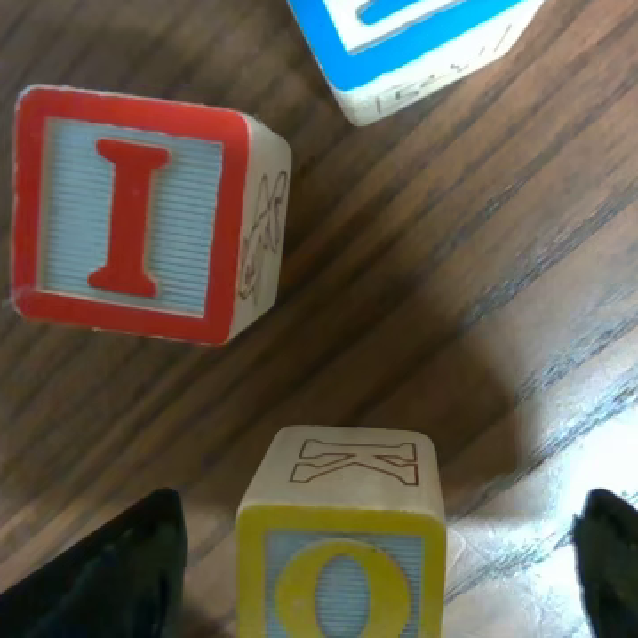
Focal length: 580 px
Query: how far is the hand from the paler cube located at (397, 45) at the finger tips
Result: 0.072 meters
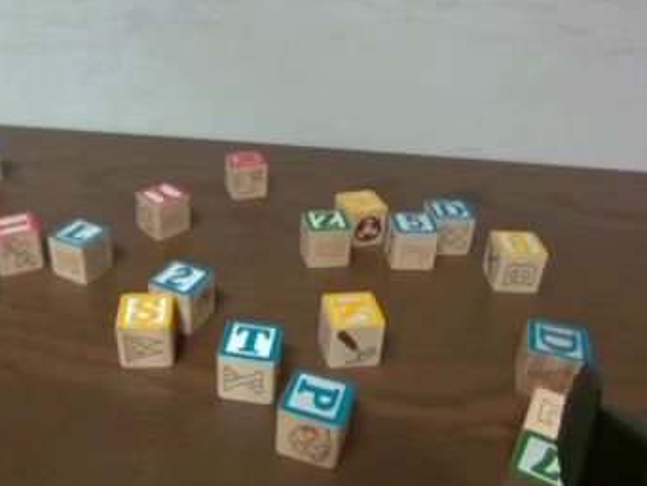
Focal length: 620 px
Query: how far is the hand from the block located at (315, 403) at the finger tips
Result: 0.193 meters
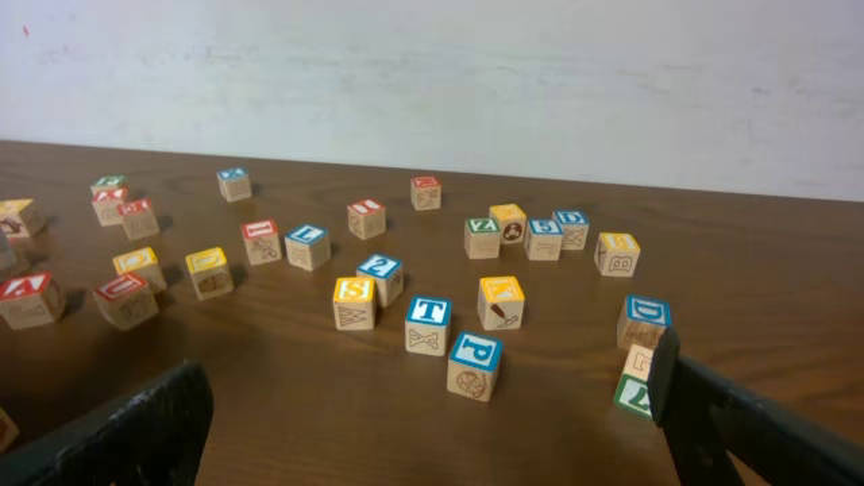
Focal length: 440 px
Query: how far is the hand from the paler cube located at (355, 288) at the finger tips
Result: 0.258 meters
